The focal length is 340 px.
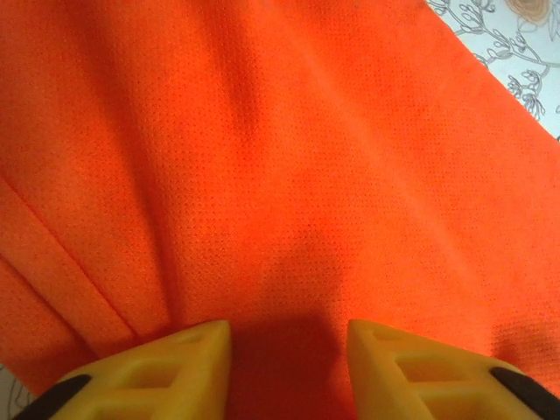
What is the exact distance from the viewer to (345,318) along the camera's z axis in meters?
0.096

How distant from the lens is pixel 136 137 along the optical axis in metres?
0.088

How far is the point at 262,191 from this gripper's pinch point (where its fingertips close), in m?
0.040

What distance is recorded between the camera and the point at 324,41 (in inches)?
4.63

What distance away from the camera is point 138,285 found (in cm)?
8.4

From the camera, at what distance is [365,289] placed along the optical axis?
0.324 feet

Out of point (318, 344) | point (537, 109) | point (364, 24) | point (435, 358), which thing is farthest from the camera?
point (537, 109)

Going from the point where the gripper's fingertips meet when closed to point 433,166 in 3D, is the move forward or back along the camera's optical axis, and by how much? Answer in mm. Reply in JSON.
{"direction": "forward", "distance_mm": 29}

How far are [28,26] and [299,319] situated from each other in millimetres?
105

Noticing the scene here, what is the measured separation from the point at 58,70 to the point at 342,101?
0.274 feet

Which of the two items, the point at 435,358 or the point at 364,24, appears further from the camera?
the point at 364,24

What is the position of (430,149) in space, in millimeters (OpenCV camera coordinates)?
(54, -22, 124)

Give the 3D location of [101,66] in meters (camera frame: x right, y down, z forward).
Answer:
(-0.048, -0.038, 0.090)

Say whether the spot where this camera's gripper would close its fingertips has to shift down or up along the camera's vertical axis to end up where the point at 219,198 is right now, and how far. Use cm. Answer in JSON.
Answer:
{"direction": "up", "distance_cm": 3.8}

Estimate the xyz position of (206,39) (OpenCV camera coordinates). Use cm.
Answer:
(-2.2, -4.9, 9.7)

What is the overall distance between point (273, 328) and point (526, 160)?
0.122 meters

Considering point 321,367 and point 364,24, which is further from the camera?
point 364,24

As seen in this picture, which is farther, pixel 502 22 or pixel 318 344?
pixel 502 22

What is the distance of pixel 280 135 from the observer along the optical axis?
0.321ft

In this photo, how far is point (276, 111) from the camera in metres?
0.099

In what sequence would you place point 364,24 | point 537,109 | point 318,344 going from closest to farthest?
point 318,344 → point 364,24 → point 537,109

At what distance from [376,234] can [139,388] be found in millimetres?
73

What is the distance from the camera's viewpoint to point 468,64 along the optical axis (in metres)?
0.138

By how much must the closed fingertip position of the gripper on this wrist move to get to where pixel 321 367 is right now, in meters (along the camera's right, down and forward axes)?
(0.009, 0.009, 0.000)

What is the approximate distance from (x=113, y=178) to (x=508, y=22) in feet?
0.652

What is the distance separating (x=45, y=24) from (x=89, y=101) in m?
0.024

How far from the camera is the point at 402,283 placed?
0.337ft
